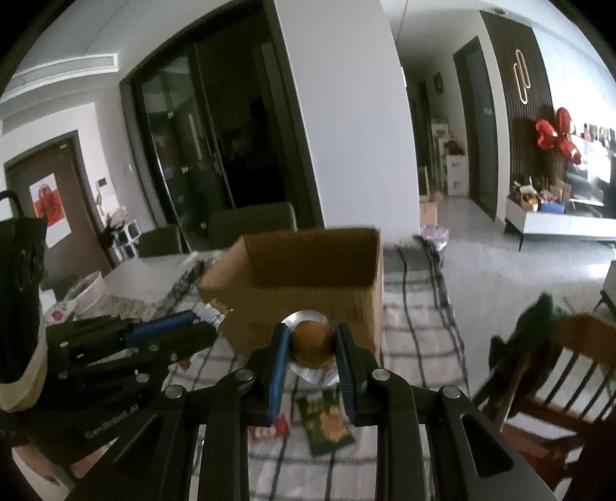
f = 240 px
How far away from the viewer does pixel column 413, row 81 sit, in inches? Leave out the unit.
115
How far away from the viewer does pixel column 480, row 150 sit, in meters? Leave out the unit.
2.18
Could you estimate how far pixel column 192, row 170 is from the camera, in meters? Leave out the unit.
1.60
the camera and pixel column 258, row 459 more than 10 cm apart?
yep
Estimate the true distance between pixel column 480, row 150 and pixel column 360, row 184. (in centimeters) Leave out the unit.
228
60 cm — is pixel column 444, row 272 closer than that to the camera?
nope
